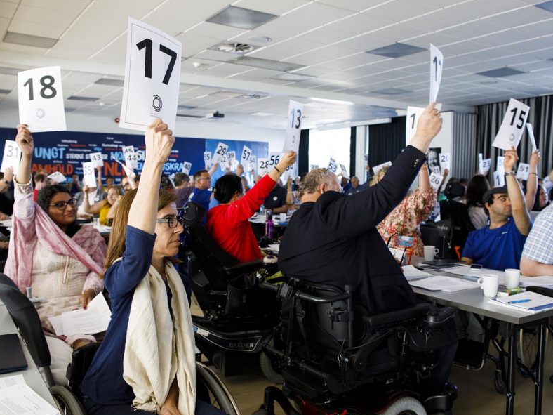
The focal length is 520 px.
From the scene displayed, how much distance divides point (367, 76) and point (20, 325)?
8.24m

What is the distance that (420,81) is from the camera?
373 inches

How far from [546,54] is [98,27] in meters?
6.08

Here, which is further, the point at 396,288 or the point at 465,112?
the point at 465,112

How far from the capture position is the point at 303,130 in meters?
18.5

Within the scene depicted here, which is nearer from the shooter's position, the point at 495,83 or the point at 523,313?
the point at 523,313

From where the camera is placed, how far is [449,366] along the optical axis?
2448 millimetres

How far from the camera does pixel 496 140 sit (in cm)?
365

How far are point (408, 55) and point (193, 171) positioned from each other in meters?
10.9

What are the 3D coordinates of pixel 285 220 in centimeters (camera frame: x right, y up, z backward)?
(12, -17, -665)

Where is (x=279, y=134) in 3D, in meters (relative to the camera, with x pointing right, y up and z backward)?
(0.12, 2.65, -18.98)

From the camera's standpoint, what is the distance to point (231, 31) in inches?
254

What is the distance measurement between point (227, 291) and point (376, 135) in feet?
43.4

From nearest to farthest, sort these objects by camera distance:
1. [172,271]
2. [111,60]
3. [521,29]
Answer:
1. [172,271]
2. [521,29]
3. [111,60]

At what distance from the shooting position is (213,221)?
338 cm

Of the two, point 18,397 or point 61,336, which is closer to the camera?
point 18,397

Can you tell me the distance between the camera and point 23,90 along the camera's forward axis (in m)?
2.54

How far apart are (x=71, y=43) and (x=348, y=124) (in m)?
10.7

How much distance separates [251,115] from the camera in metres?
14.9

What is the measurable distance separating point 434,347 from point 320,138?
1638 cm

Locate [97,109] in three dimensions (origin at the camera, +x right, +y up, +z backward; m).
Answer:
(-4.79, 2.62, -14.12)

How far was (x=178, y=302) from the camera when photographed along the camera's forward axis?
5.63 ft

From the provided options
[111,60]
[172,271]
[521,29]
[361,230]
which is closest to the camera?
[172,271]
